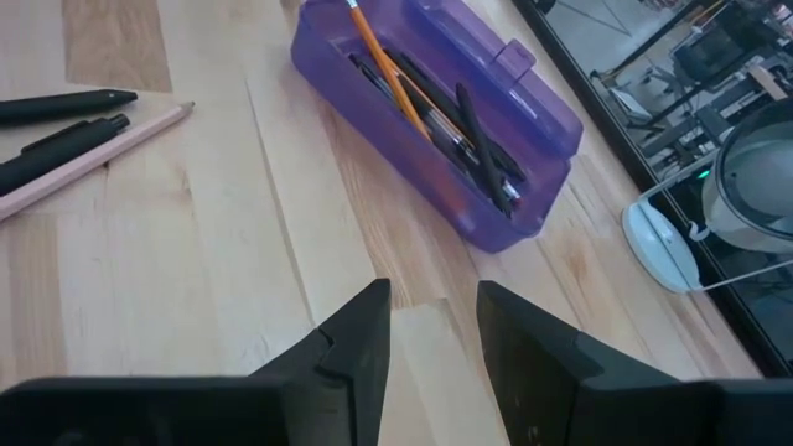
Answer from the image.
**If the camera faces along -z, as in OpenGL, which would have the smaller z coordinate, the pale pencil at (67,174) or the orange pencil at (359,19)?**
the orange pencil

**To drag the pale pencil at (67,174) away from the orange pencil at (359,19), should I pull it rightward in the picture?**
no

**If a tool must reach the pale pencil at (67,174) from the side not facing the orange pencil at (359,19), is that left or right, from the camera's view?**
left

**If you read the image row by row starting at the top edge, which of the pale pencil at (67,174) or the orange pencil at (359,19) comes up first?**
the orange pencil

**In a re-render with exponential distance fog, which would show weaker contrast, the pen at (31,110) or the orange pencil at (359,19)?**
the orange pencil

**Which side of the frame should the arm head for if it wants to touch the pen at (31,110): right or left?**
left

